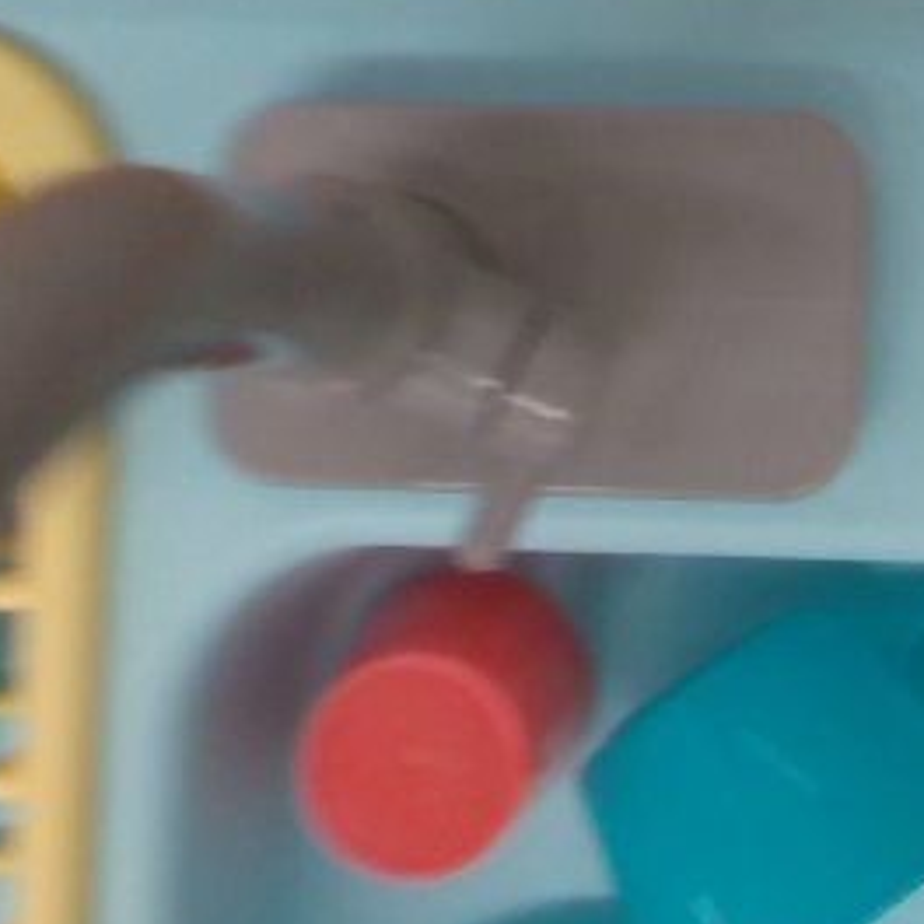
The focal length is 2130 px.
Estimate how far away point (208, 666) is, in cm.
29.0
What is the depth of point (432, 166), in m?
0.266
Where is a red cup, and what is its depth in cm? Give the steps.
Position in the image: (463, 691)
Endpoints: (352, 654), (530, 796)
Span in pixels = √((530 - 352)² + (796 - 654)²) = 228 px
Real span ≈ 3.1 cm
Depth = focal length · real span / span in pixels = 2130 · 3.1 / 228 = 29.0 cm
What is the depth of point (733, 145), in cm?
26.5
